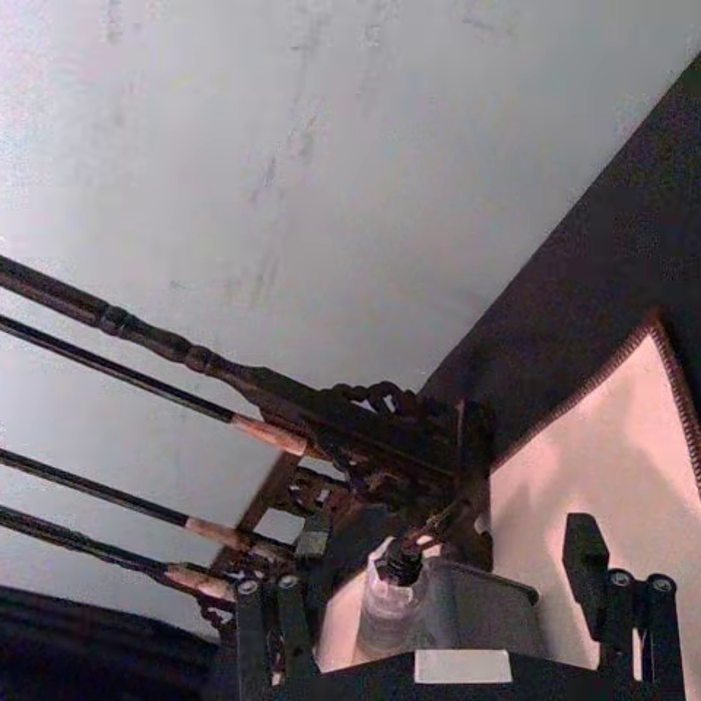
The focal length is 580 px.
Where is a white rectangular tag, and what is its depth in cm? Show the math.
Pixel: (434, 665)
Edges: (415, 667), (510, 667)
Size in pixels = 510 − 415 = 95 px
True size ≈ 1.7 cm
Distance from the camera = focal length × true size ÷ size in pixels = 580 × 1.7 ÷ 95 = 10.4 cm
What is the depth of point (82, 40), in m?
0.330
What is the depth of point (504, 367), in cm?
36.1
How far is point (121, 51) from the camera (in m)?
0.332
